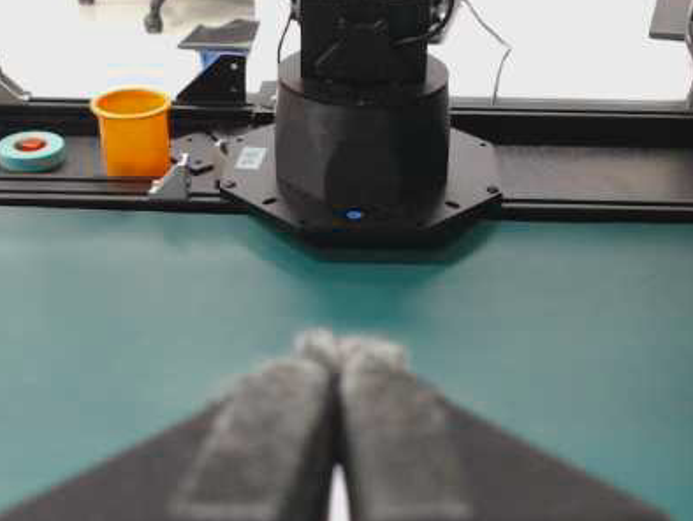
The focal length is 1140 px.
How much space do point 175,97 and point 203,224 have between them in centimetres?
22.4

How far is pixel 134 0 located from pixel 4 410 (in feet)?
8.984

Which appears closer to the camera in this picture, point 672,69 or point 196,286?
point 196,286

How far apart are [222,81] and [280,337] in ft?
1.269

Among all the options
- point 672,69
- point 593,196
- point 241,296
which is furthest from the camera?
point 672,69

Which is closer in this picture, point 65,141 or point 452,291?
point 452,291

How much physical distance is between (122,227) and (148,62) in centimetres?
199.0

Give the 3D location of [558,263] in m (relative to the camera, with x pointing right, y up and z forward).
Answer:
(0.141, -0.002, 0.763)

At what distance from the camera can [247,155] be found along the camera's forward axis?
83.7cm

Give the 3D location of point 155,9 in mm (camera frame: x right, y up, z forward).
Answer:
(-525, 689, 3200)

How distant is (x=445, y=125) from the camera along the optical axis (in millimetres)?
774

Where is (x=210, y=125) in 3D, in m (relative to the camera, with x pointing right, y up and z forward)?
(-0.112, 0.110, 0.946)

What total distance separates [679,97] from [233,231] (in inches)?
19.87

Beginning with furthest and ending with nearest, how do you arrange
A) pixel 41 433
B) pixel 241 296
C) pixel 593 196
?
pixel 593 196 → pixel 241 296 → pixel 41 433

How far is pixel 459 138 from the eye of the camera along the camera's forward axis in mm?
851

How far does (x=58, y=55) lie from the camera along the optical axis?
2701 mm

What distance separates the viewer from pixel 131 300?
705 mm

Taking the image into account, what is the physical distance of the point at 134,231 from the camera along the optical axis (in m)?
0.783

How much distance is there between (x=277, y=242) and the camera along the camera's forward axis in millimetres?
775

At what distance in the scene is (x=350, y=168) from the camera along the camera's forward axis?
74.5 cm

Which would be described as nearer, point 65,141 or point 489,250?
point 489,250

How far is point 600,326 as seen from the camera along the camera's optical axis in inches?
27.36

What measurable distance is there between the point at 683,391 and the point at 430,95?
24.6cm
